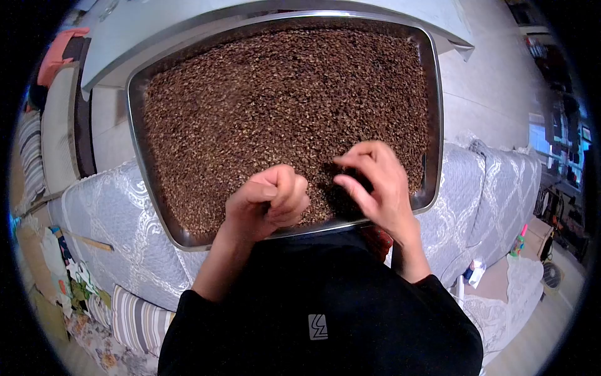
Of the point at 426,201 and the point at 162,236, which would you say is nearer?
the point at 426,201

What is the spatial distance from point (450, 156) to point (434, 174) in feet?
0.73

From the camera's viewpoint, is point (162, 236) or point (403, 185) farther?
point (162, 236)

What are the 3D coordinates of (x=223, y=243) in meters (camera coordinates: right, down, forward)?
(-0.119, 0.076, 0.264)

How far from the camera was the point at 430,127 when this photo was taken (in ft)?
1.03

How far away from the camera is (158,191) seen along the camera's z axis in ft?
1.05

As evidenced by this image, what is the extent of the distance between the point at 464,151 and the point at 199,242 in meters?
0.84

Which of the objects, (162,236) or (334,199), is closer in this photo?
(334,199)

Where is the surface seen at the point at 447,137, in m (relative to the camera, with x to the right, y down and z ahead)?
(0.707, -0.270, 0.712)

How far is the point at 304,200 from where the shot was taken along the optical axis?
22.9cm

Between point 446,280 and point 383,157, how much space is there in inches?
30.47

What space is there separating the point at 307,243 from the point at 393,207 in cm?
17.7

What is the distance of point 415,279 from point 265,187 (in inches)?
11.98

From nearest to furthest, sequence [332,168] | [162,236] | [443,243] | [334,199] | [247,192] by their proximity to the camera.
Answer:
[247,192]
[332,168]
[334,199]
[162,236]
[443,243]

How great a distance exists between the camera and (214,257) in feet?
0.89

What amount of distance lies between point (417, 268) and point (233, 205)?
1.023 feet

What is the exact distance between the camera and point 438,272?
22.52 inches

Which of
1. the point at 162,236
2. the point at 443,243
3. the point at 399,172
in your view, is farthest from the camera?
the point at 443,243

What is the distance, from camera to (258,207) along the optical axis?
0.23m

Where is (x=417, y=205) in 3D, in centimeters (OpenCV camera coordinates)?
(24.6, 2.7, 36.2)

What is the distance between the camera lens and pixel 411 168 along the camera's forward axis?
35.5cm

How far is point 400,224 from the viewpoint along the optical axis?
9.55 inches

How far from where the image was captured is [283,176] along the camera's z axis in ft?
0.69
